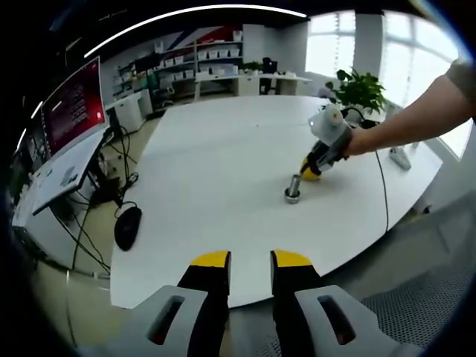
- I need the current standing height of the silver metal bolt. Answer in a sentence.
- The silver metal bolt stands 6.5 centimetres high.
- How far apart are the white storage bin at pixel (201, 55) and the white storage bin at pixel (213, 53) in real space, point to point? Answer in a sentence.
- The direct distance between the white storage bin at pixel (201, 55) and the white storage bin at pixel (213, 53) works out to 35.5 centimetres.
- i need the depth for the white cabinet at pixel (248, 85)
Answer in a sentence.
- The distance from the camera to the white cabinet at pixel (248, 85) is 261.4 centimetres.
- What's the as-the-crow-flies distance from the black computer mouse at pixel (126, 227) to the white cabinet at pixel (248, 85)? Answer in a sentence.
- Taking depth into account, the black computer mouse at pixel (126, 227) and the white cabinet at pixel (248, 85) are 305.6 centimetres apart.
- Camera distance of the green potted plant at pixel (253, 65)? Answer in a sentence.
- Measured from the camera, the green potted plant at pixel (253, 65) is 267.0 centimetres away.
